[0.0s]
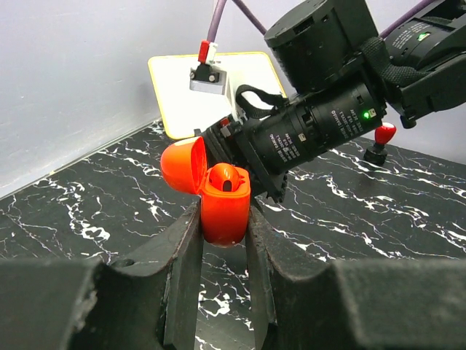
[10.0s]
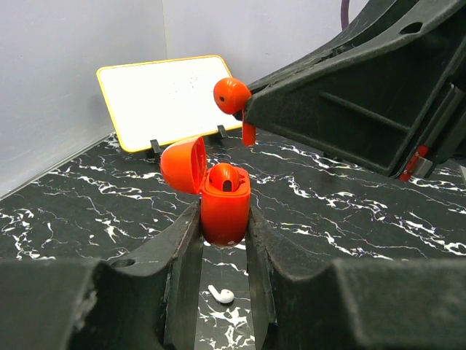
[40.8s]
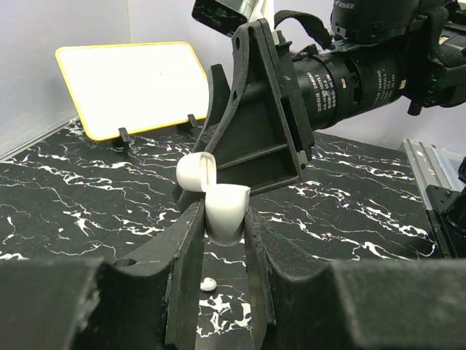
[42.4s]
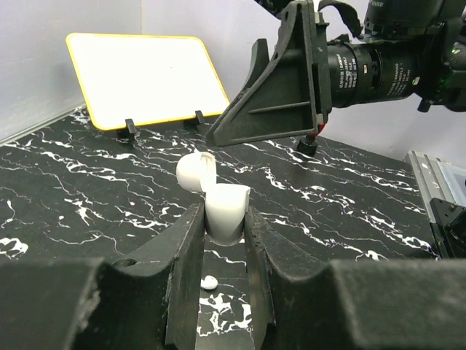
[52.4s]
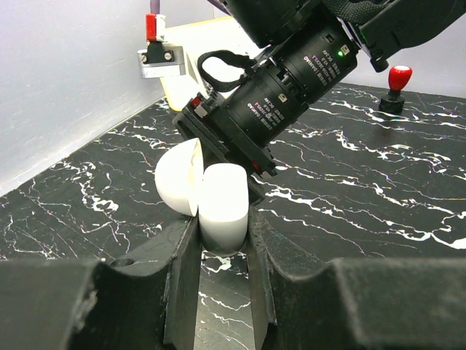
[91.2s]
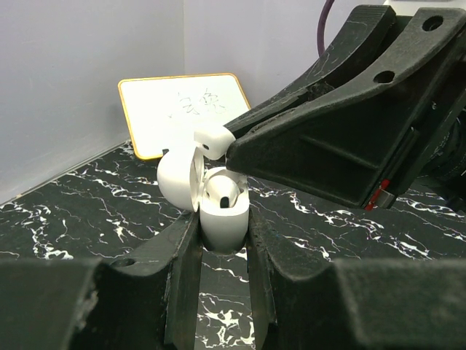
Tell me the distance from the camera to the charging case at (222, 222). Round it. 0.11 metres
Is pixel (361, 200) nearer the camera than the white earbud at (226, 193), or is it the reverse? The white earbud at (226, 193)
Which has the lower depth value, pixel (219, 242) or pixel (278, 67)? Pixel (219, 242)
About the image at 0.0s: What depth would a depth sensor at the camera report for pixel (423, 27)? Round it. 0.22 metres
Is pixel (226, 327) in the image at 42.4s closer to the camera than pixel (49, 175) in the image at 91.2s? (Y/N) Y
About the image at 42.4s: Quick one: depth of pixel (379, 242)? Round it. 0.43 metres
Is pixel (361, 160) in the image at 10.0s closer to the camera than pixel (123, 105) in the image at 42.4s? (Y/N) Y
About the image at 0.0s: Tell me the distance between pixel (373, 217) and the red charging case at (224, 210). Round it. 0.40 metres
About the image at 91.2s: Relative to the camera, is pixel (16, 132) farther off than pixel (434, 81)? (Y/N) Y
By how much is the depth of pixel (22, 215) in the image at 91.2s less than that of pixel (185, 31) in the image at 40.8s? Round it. 0.25 metres
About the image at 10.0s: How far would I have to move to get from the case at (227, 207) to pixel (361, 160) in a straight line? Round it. 0.07 metres
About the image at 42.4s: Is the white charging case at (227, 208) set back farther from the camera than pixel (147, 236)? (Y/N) N
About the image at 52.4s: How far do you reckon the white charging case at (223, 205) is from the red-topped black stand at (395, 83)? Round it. 0.52 metres
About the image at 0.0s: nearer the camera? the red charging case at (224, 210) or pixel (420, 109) The red charging case at (224, 210)
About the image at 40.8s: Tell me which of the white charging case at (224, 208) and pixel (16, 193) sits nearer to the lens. The white charging case at (224, 208)
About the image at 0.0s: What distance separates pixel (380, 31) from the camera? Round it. 0.59 metres
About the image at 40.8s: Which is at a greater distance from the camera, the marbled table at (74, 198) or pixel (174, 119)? Pixel (174, 119)
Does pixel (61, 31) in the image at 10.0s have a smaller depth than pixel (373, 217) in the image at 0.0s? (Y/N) N
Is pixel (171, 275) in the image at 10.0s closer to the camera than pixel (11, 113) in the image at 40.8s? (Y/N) Y
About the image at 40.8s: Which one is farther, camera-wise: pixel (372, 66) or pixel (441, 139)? Pixel (441, 139)
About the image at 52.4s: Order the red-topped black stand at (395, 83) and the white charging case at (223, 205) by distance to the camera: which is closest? The white charging case
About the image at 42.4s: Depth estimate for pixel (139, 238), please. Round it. 0.36 metres
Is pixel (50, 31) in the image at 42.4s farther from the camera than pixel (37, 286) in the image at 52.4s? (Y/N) Y
